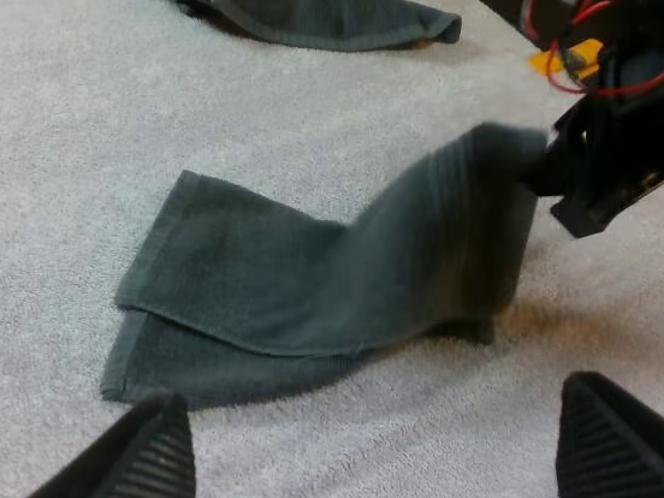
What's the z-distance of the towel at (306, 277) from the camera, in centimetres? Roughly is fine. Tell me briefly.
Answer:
About 49 cm.
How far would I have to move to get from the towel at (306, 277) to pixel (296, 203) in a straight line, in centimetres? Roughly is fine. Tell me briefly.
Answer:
Approximately 7 cm.
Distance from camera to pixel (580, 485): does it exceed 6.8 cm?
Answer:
Yes.
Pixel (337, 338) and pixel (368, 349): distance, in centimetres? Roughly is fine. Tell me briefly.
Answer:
Roughly 2 cm in a straight line.
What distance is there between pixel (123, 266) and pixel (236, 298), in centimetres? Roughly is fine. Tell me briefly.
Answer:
Approximately 7 cm.
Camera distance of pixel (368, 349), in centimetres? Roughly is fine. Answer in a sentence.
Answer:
The camera is 46 cm from pixel (368, 349).
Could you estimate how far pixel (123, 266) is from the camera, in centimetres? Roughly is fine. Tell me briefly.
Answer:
46 cm, roughly.
